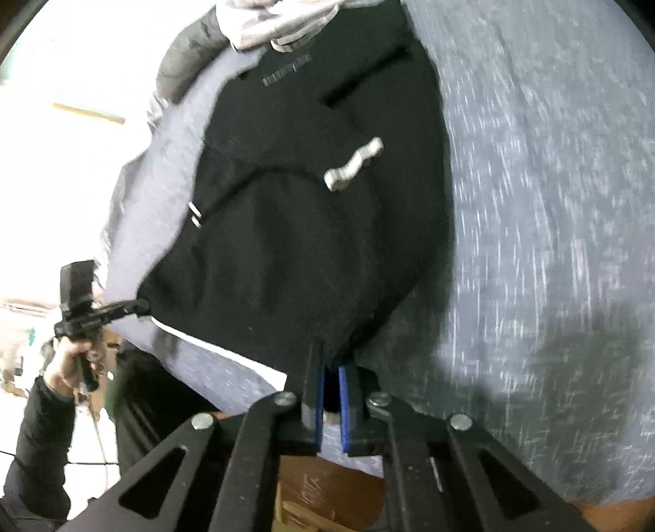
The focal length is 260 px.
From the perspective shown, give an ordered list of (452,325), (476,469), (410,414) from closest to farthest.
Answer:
1. (476,469)
2. (410,414)
3. (452,325)

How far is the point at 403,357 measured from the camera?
0.169 metres

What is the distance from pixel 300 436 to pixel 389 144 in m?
0.223

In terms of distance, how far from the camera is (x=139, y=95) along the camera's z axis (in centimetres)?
110.2

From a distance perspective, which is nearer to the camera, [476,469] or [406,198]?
[476,469]

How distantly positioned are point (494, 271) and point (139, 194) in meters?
1.082

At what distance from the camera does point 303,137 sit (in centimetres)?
26.4

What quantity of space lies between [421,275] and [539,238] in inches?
3.49

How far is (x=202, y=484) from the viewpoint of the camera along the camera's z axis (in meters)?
0.044

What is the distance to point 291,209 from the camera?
257 millimetres

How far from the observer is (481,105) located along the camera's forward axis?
0.177 m

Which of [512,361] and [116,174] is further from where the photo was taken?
[116,174]

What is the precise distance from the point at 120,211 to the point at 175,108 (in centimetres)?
52.8

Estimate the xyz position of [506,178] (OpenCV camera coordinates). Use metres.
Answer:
(0.129, -0.066, 0.152)

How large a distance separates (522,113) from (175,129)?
0.977 m

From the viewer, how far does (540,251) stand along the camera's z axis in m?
0.126

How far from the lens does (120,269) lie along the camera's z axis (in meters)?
0.750

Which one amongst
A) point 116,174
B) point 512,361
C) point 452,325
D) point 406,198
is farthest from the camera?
point 116,174

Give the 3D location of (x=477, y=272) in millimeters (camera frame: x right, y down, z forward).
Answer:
(98, 3, 153)

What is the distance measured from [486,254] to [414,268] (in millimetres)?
52

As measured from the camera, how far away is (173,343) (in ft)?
1.221

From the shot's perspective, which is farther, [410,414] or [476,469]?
[410,414]

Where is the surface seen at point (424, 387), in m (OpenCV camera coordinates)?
(0.065, 0.080, 0.154)
